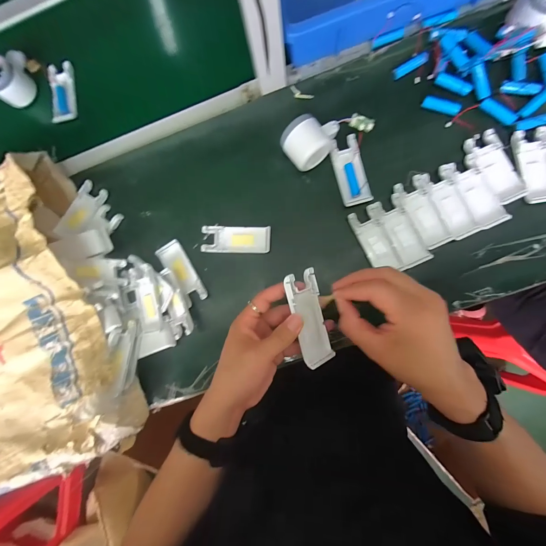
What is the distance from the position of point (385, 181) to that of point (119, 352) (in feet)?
1.533

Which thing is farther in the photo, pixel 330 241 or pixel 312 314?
pixel 330 241

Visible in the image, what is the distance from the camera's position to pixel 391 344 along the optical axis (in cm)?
24.5

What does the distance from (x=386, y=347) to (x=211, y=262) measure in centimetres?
28.9

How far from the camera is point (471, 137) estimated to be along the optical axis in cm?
39.6

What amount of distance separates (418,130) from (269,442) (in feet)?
1.588

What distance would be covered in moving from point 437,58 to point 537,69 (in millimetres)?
141

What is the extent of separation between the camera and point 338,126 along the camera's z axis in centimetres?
40.2

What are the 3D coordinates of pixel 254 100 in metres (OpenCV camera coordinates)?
(-0.030, -0.281, 0.446)

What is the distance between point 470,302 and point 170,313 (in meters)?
0.439

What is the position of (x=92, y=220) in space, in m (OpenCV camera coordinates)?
(-0.298, -0.087, 0.451)

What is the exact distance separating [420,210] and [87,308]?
508 millimetres

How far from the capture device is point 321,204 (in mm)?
427

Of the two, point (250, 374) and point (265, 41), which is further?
point (265, 41)

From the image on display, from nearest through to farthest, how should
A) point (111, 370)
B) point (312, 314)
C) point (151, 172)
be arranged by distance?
1. point (312, 314)
2. point (111, 370)
3. point (151, 172)

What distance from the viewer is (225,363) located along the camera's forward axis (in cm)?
29.1

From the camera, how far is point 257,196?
44.6 centimetres

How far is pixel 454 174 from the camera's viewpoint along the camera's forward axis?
393 mm

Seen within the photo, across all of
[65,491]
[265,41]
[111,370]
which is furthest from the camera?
[65,491]

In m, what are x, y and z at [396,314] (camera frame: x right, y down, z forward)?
(0.106, 0.036, 0.236)

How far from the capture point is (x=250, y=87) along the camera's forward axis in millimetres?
443

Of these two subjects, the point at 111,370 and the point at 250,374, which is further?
the point at 111,370

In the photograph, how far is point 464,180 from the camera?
395 mm
